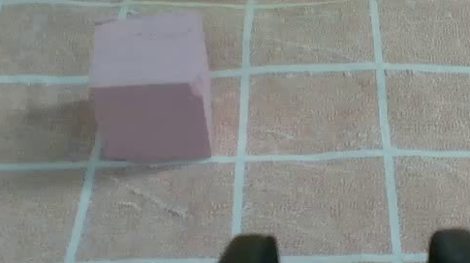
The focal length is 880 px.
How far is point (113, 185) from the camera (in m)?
0.280
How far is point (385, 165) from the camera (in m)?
0.283
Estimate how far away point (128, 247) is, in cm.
26.3
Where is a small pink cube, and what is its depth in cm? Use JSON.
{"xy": [147, 66], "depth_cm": 27.0}
